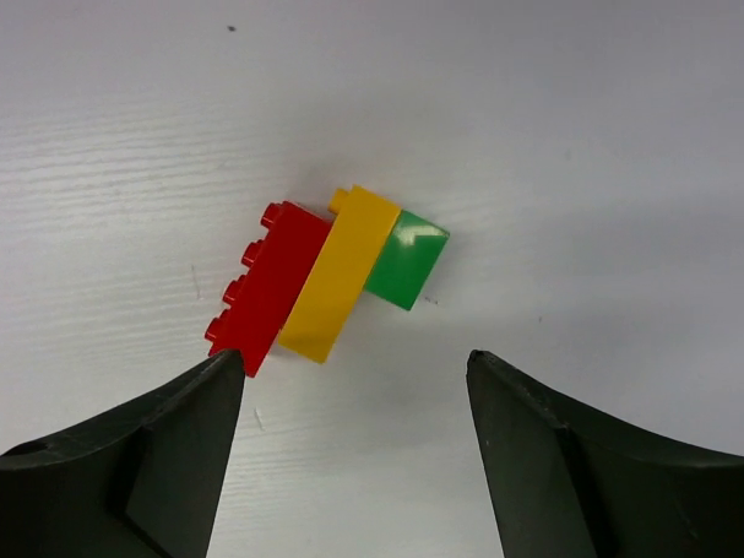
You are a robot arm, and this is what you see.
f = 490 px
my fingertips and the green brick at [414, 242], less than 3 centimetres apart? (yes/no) No
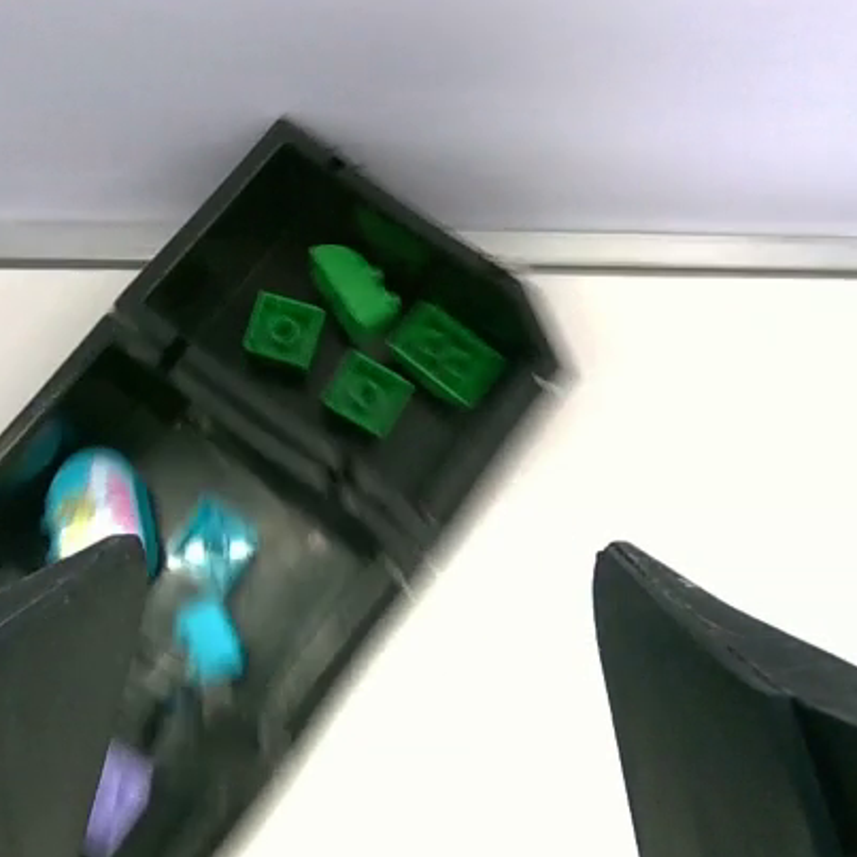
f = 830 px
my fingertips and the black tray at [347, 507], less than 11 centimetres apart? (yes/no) No
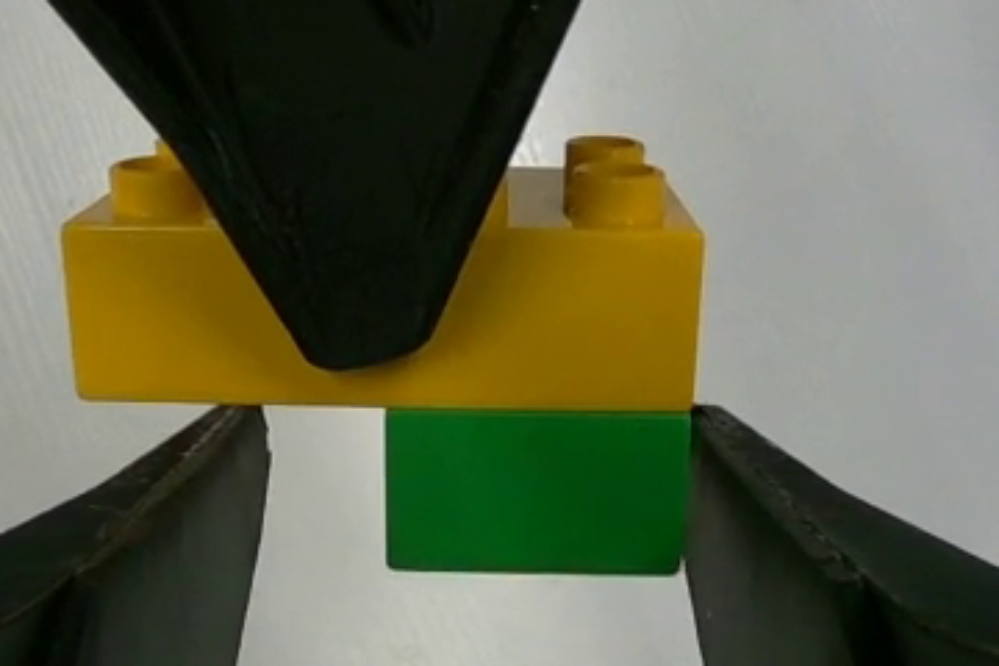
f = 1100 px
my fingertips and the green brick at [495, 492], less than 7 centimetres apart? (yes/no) Yes
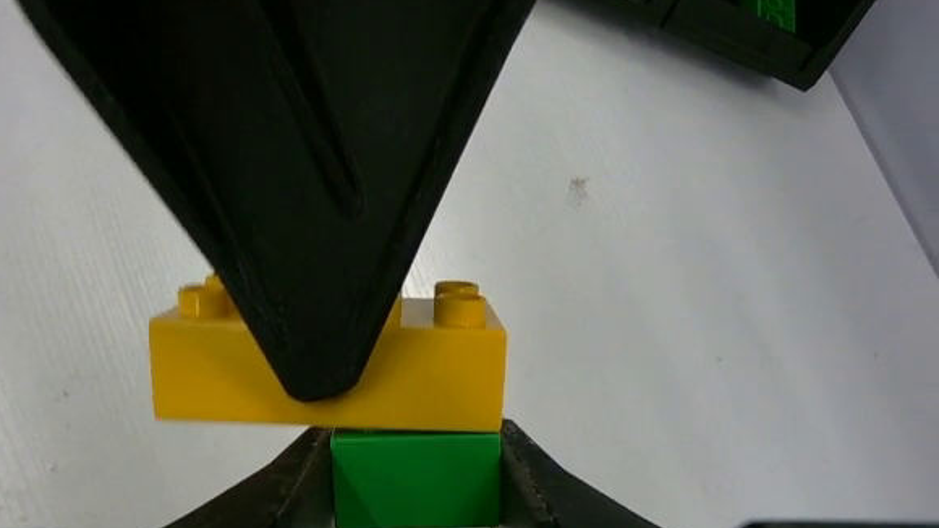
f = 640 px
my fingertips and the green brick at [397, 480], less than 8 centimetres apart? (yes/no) Yes
